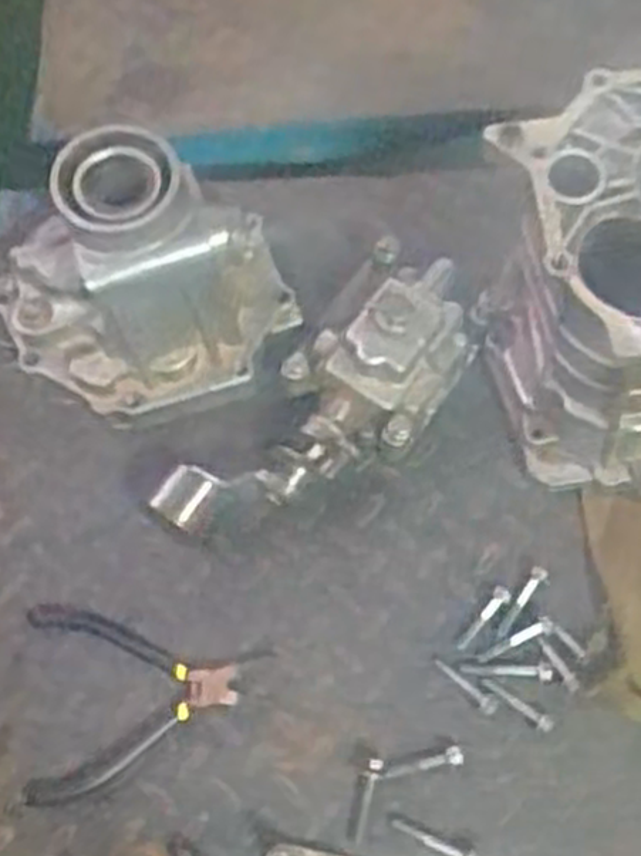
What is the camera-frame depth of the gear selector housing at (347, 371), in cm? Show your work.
Edge pixels: (450, 260), (196, 539)
Actual size across the line of sight ≈ 25.2 cm
Apparent size = √((450 − 196)² + (539 − 260)²) = 377 px
Focal length ≈ 1070 px
Depth = focal length × actual size ÷ apparent size = 1070 × 25.2 ÷ 377 = 71.5 cm
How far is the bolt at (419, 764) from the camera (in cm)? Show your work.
Edge pixels: (375, 770), (464, 752)
Actual size across the line of sight ≈ 5.6 cm
Apparent size = √((464 − 375)² + (770 − 752)²) = 91 px
Depth = focal length × actual size ÷ apparent size = 1070 × 5.6 ÷ 91 = 65.8 cm
